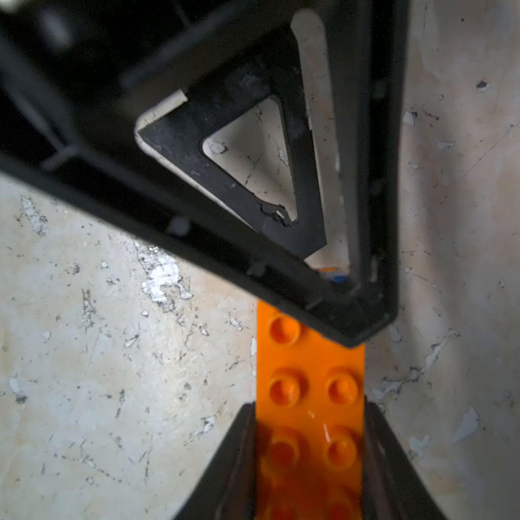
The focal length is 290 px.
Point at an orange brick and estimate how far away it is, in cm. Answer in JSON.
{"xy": [309, 372], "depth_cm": 8.2}
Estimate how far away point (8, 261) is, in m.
0.152
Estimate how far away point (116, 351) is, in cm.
15.4
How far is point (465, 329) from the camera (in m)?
0.163
